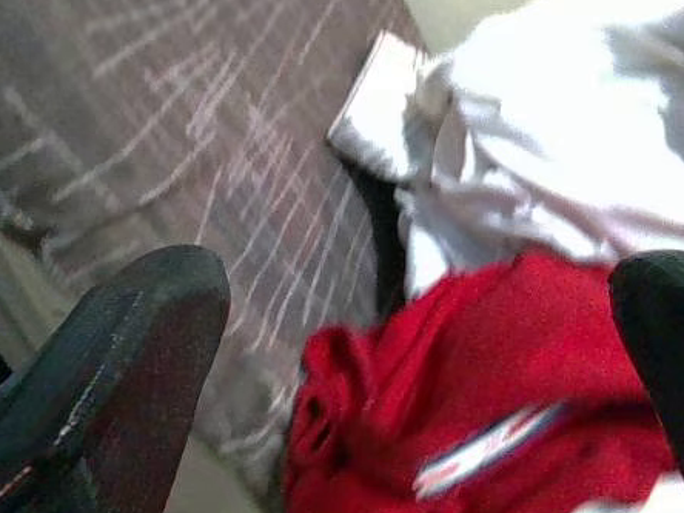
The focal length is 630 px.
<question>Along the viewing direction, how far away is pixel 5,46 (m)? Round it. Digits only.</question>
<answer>0.19</answer>
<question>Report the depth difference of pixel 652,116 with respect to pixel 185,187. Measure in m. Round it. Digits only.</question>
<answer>0.04</answer>
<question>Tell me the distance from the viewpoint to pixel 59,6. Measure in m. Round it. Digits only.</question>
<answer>0.20</answer>
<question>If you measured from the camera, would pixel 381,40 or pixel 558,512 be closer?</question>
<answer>pixel 558,512</answer>
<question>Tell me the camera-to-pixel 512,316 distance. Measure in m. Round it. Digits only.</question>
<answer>0.23</answer>
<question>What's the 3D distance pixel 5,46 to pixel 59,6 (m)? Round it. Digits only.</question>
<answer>0.03</answer>
